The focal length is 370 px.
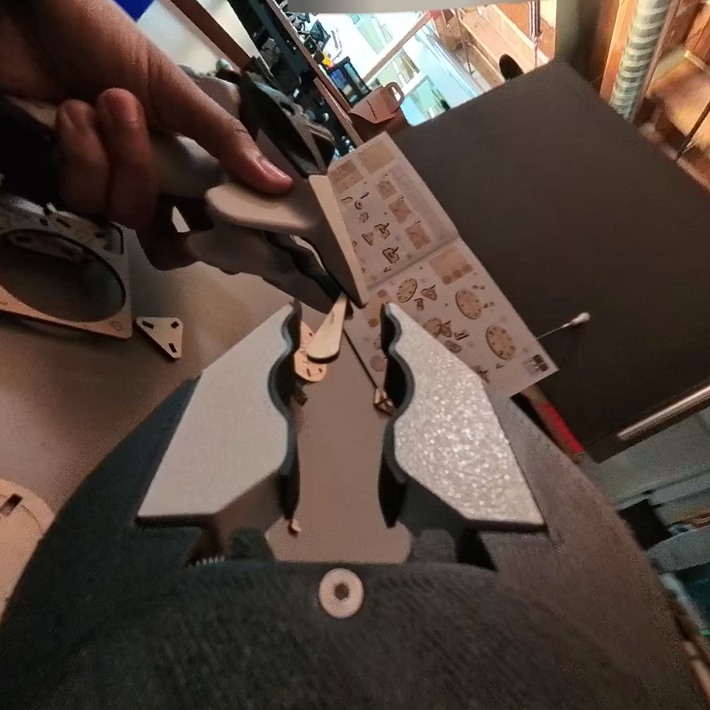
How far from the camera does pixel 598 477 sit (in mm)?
5109

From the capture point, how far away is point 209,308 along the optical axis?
250 millimetres

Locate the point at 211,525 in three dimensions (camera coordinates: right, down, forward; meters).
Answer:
(-0.024, 0.029, 0.063)

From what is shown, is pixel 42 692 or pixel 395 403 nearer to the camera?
pixel 42 692

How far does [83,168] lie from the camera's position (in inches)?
5.57

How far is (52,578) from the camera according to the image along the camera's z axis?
0.055 meters

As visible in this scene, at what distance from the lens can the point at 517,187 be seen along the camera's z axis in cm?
45.9

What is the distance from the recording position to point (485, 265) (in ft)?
1.444

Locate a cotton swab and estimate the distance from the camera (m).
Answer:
[582,318], 0.406 m

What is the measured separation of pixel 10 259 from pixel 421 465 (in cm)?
19.3

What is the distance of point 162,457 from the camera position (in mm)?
73

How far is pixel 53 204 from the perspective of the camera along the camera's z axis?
0.185 metres

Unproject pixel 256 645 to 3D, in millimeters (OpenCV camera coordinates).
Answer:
(-12, 35, 47)

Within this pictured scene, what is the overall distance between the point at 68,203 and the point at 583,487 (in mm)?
208

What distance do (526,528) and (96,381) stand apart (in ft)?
0.564

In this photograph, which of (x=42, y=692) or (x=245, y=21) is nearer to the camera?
(x=42, y=692)

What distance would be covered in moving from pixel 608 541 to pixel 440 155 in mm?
520

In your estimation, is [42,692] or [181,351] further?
[181,351]

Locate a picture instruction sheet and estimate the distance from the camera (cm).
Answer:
[441, 274], 42.0 cm
